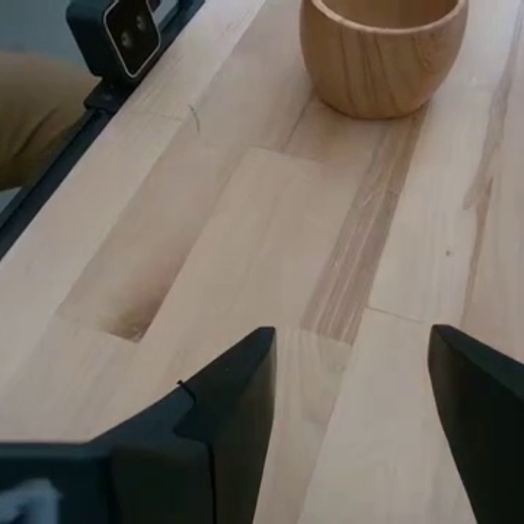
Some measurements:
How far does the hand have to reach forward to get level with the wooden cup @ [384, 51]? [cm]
about 16.8 cm
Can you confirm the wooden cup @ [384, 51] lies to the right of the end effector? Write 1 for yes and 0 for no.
1
